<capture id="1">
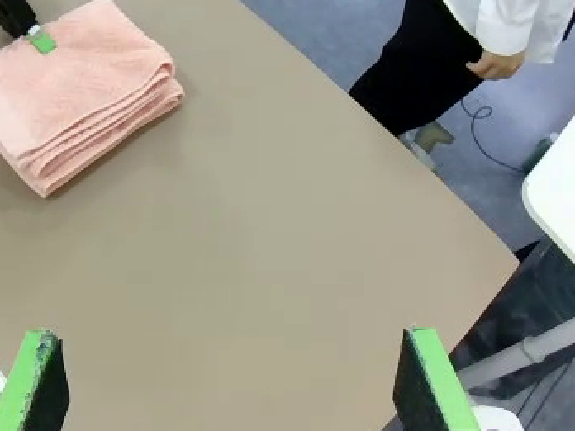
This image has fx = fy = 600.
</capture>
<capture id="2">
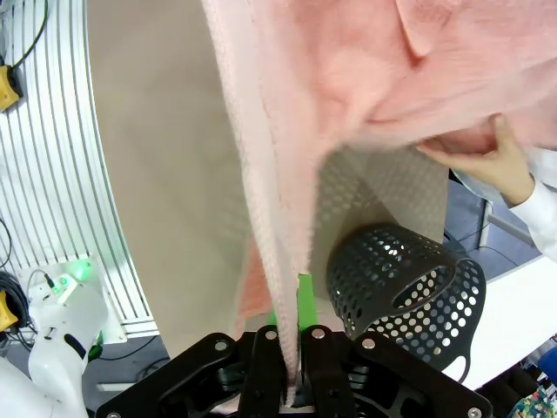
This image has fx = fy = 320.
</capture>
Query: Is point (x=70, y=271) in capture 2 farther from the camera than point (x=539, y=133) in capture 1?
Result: No
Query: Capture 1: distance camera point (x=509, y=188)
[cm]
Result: 197.0 cm
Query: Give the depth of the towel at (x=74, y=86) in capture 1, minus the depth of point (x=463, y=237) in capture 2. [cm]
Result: -106.9 cm
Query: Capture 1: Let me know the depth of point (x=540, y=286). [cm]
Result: 142.4 cm
